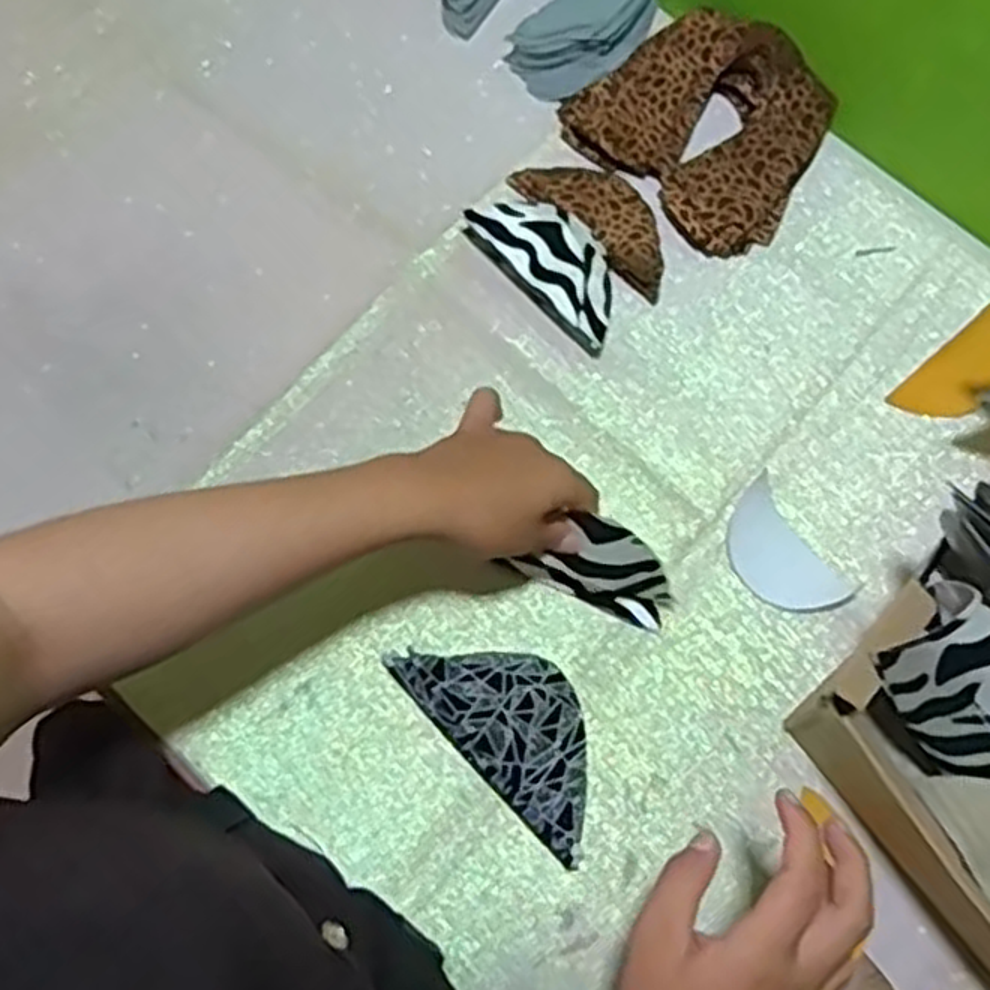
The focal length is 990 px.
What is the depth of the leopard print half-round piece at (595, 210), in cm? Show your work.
Endpoints: (511, 174), (658, 296)
True size ~ 12.9 cm
Size in pixels = sqrt((658 - 511)**2 + (296 - 174)**2) = 191 px
Depth = focal length * true size / size in pixels = 990 * 12.9 / 191 = 66.9 cm
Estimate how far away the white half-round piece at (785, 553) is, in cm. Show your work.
Endpoints: (745, 488), (836, 607)
True size ~ 9.2 cm
Size in pixels = sqrt((836 - 745)**2 + (607 - 488)**2) = 150 px
Depth = focal length * true size / size in pixels = 990 * 9.2 / 150 = 60.7 cm
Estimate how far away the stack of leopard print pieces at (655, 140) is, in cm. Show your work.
Endpoints: (586, 89), (769, 243)
True size ~ 16.4 cm
Size in pixels = sqrt((769 - 586)**2 + (243 - 89)**2) = 239 px
Depth = focal length * true size / size in pixels = 990 * 16.4 / 239 = 67.9 cm
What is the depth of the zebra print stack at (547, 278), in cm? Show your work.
Endpoints: (464, 209), (604, 343)
True size ~ 12.7 cm
Size in pixels = sqrt((604 - 464)**2 + (343 - 209)**2) = 194 px
Depth = focal length * true size / size in pixels = 990 * 12.7 / 194 = 64.8 cm
